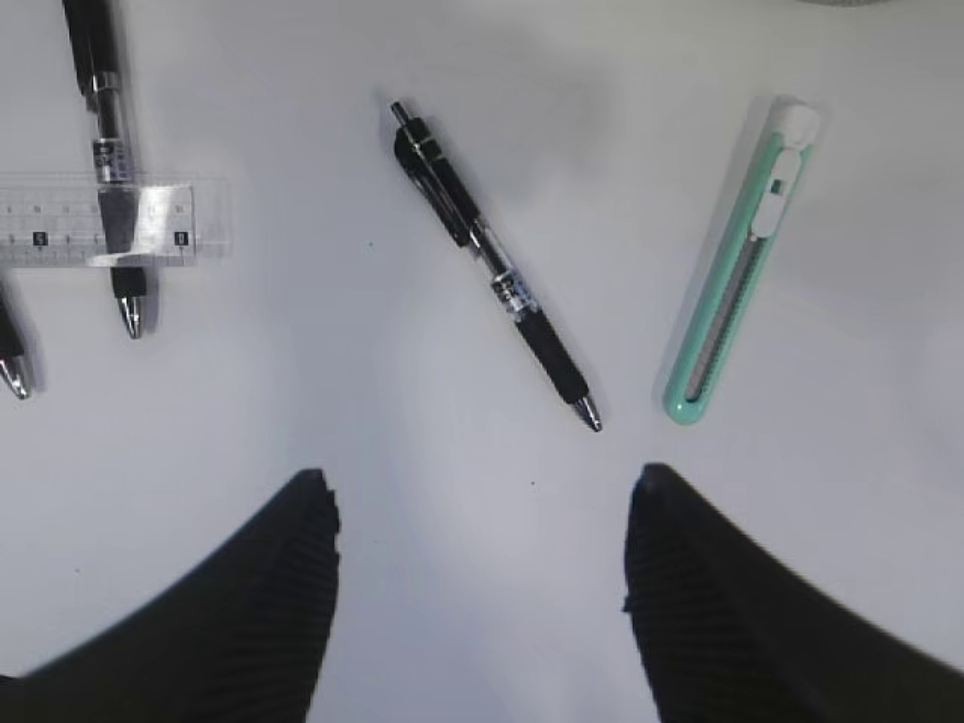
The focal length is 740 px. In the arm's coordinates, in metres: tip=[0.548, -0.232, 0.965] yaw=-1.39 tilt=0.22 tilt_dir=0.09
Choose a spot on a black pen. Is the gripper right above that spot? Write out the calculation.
Black pen: pixel (490, 264)
Where the gripper would land: (459, 307)
Offset right in the image ≈ 0.011 m
Offset up in the image ≈ 0.017 m
Image right, in the arm's axes = (cos(yaw), sin(yaw)) = (cos(-1.39), sin(-1.39)) = (0.180, -0.984)
Image up, in the arm's axes = (-sin(yaw), cos(yaw)) = (0.984, 0.180)
Move = offset right · image right + offset up · image up = 0.011 · (0.180, -0.984) + 0.017 · (0.984, 0.180) = (0.019, -0.008) m
Goal = tip + move = (0.548, -0.232) + (0.019, -0.008) = (0.567, -0.240) m
Length of the move = √(0.019² + (-0.008)²) = 0.021 m
Lined up (within 0.02 m)? 0.021 ≥ 0.02, so no
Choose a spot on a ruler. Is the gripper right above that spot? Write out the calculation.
Ruler: pixel (61, 225)
Where the gripper would land: (459, 307)
Offset right in the image ≈ -0.145 m
Offset up in the image ≈ 0.032 m
Image right, in the arm's axes = (cos(yaw), sin(yaw)) = (cos(-1.39), sin(-1.39)) = (0.180, -0.984)
Image up, in the arm's axes = (-sin(yaw), cos(yaw)) = (0.984, 0.180)
Move = offset right · image right + offset up · image up = -0.145 · (0.180, -0.984) + 0.032 · (0.984, 0.180) = (0.005, 0.148) m
Goal = tip + move = (0.548, -0.232) + (0.005, 0.148) = (0.553, -0.084) m
Length of the move = √(0.005² + 0.148²) = 0.148 m
Lined up (within 0.02 m)? 0.148 ≥ 0.02, so no
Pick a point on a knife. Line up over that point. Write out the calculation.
Knife: pixel (738, 288)
Where the gripper would land: (459, 307)
Offset right in the image ≈ 0.106 m
Offset up in the image ≈ 0.008 m
Image right, in the arm's axes = (cos(yaw), sin(yaw)) = (cos(-1.39), sin(-1.39)) = (0.180, -0.984)
Image up, in the arm's axes = (-sin(yaw), cos(yaw)) = (0.984, 0.180)
Move = offset right · image right + offset up · image up = 0.106 · (0.180, -0.984) + 0.008 · (0.984, 0.180) = (0.027, -0.103) m
Goal = tip + move = (0.548, -0.232) + (0.027, -0.103) = (0.575, -0.335) m
Length of the move = √(0.027² + (-0.103)²) = 0.106 m
Lined up before the move (within 0.02 m)? 0.106 ≥ 0.02, so no
